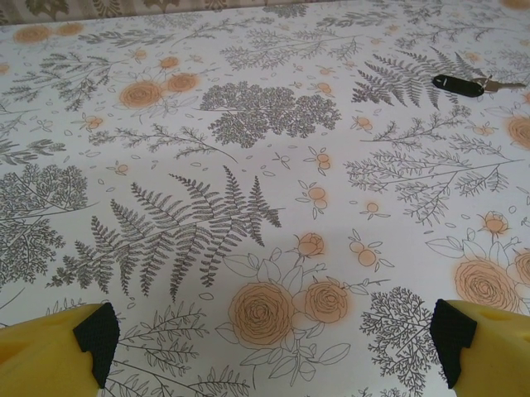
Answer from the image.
Input: In the end effector's frame, what is the left/right and up/down move toward the key located at (460,84)? Reply in plain English.
Output: Adjust 19 cm to the right and 3 cm up.
Input: Please estimate how far the key located at (460,84) lies ahead of the gripper tips along its pointing axis. Reply in plain English.
Output: That'd be 27 cm.
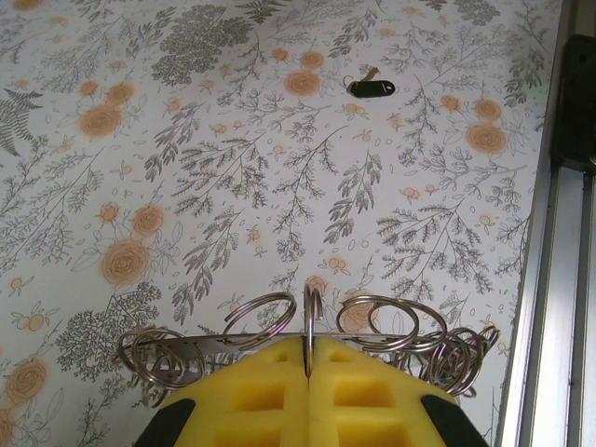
Input: In the end effector's frame, what is the left/right and up/down move toward the key located at (371,88)? Reply in plain English.
Output: Adjust 7 cm to the right and 3 cm up.
Input: Please estimate how far the key located at (371,88) lies ahead of the gripper tips along its pointing axis. Reply in plain English.
Output: That'd be 35 cm.
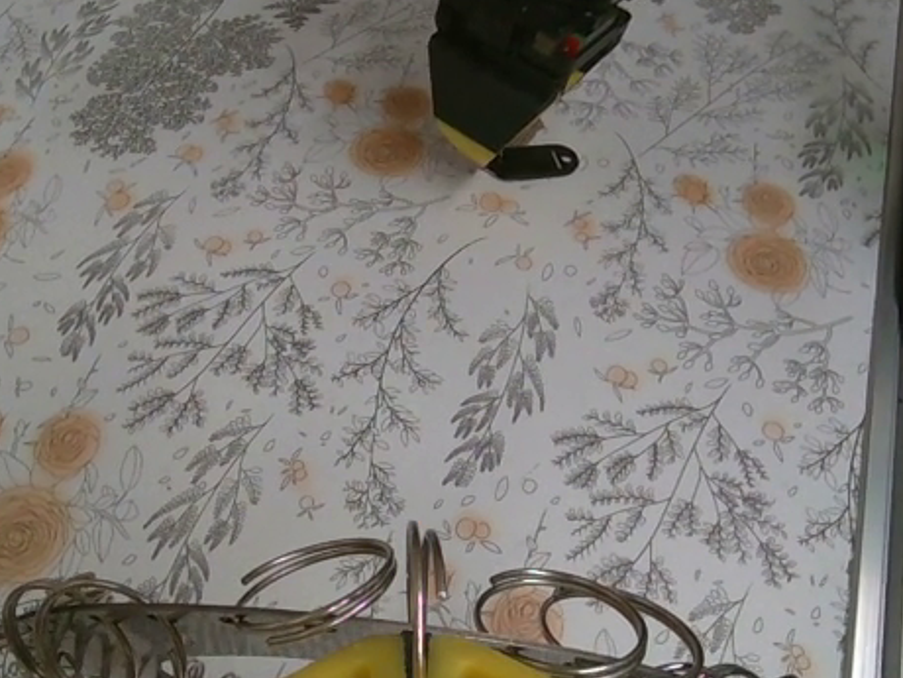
Input: In the end effector's frame, what is the left/right and up/down move toward the key? Reply in plain English.
Output: Adjust 7 cm to the right and 1 cm up.
Input: Please estimate how far the key lies ahead of the gripper tips along its pointing axis. Reply in plain English.
Output: That'd be 35 cm.
